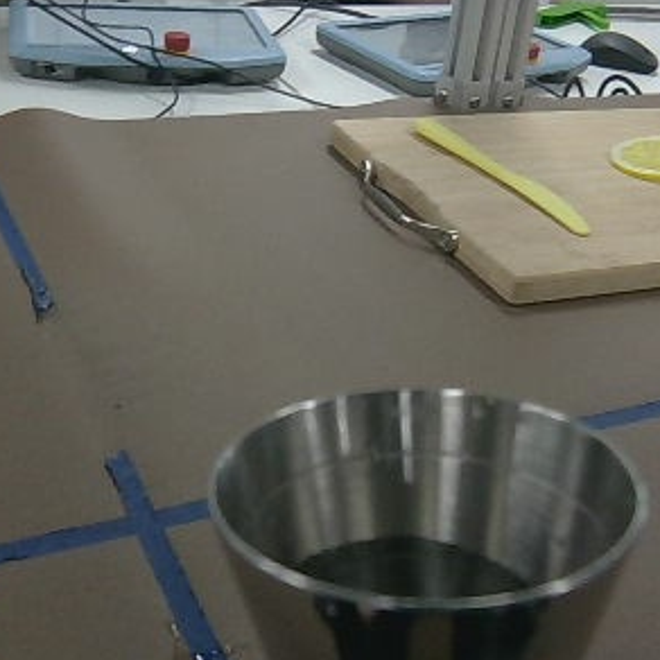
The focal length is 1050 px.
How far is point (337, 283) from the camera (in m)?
0.56
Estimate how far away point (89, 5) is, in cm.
125.5
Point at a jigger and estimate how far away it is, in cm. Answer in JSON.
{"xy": [428, 541], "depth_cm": 21.5}
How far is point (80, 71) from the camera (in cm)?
109.5
